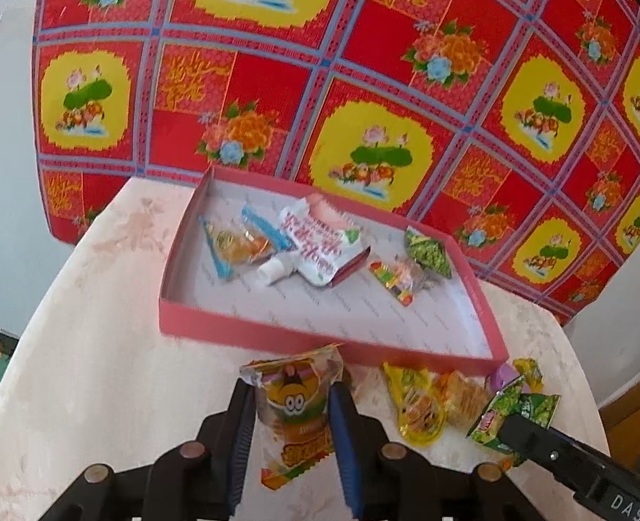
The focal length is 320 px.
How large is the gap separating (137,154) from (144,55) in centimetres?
10.7

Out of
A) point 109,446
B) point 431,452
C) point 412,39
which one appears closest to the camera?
point 109,446

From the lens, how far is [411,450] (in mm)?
72

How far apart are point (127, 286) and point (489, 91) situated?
1.179 feet

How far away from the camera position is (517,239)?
1.225ft

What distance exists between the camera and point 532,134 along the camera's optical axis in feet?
0.912

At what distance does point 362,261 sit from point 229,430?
0.755 ft

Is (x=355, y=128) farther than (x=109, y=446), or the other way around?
(x=355, y=128)

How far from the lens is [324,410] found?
0.106 m

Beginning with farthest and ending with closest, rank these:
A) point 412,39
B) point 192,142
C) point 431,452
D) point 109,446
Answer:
point 192,142 > point 412,39 > point 431,452 > point 109,446

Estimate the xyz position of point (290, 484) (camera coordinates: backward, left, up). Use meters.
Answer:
(-0.141, 0.014, -0.119)

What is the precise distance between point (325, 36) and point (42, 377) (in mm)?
321

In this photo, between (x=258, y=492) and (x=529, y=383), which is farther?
(x=529, y=383)

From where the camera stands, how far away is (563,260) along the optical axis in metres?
0.389

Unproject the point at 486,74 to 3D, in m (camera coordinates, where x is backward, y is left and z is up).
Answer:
(-0.242, -0.163, 0.185)

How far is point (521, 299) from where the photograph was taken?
422mm

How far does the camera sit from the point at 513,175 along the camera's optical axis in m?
0.314

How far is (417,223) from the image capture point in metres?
0.356

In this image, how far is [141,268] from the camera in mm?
209

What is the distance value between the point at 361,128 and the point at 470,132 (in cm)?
11.4

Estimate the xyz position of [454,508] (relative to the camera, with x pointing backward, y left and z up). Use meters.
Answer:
(-0.058, -0.037, -0.060)

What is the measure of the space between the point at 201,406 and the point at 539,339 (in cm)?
42.7

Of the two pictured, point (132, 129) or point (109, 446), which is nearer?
point (109, 446)
